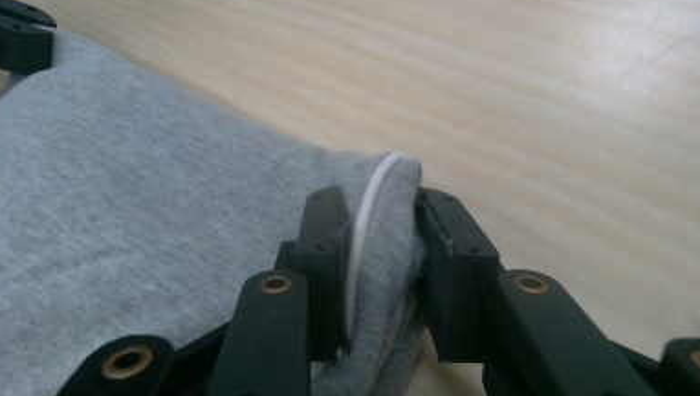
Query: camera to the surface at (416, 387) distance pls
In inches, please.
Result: 3.6 in.
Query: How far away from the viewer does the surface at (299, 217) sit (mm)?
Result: 110 mm.
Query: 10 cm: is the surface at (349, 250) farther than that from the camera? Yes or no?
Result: No.
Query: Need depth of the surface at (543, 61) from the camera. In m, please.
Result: 0.153 m.
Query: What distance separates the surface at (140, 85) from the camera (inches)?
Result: 7.1 in.
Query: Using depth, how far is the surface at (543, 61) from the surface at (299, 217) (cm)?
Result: 11.4 cm.
